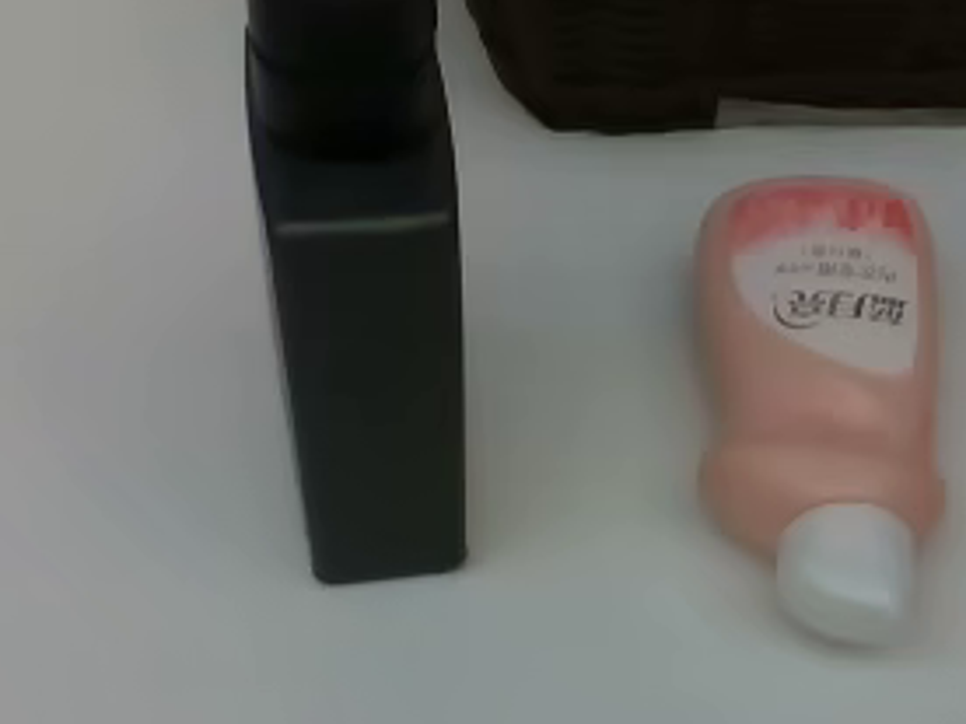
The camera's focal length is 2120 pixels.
Give me the width of the pink tube, please. Give it in centimeters. Answer: 4.8 centimeters.
Kindly provide the distance between the pink tube near (827, 400) and the pump bottle near (355, 274). Give it in centimeters. Answer: 11.4 centimeters.
What's the range from the camera to the pump bottle, in centimeters? Answer: 37.4 centimeters.
